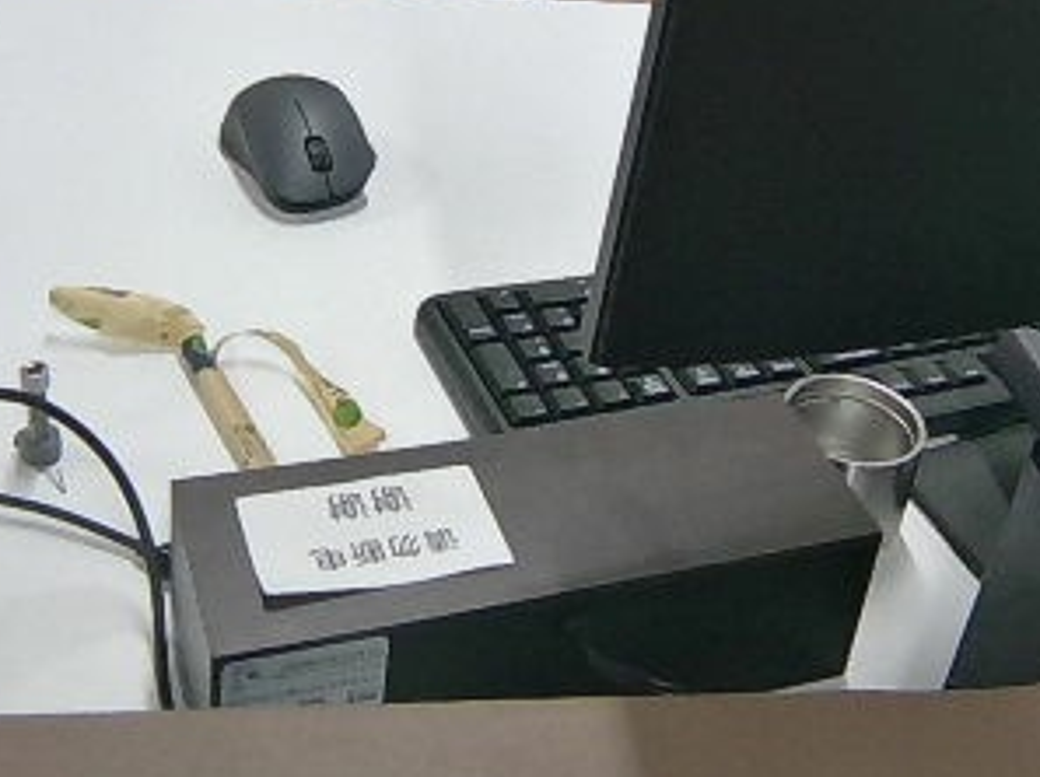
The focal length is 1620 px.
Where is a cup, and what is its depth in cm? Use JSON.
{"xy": [863, 421], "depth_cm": 65.0}
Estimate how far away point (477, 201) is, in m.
0.836
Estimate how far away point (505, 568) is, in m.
0.513
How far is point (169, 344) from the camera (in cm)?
69.3
